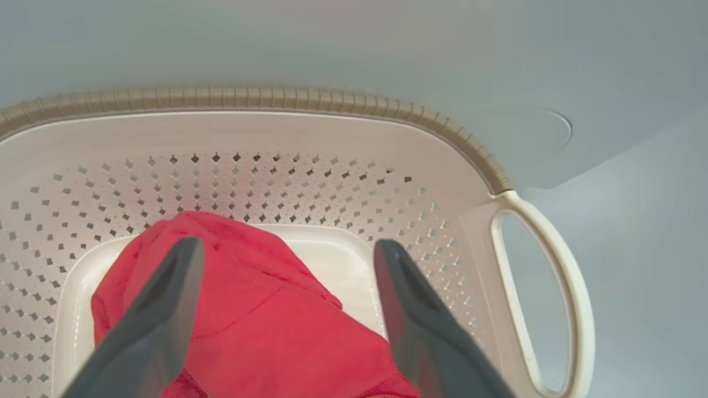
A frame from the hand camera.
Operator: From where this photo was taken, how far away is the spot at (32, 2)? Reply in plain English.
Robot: The picture puts the spot at (32, 2) at a depth of 6.3 inches.
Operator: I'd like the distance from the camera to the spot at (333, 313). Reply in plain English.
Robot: The distance between the lens and the spot at (333, 313) is 9.7 inches.
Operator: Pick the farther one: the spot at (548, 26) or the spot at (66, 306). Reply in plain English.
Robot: Of the spot at (548, 26) and the spot at (66, 306), the one sitting further away is the spot at (66, 306).
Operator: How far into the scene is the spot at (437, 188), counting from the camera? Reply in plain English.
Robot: The spot at (437, 188) has a depth from the camera of 9.2 inches.
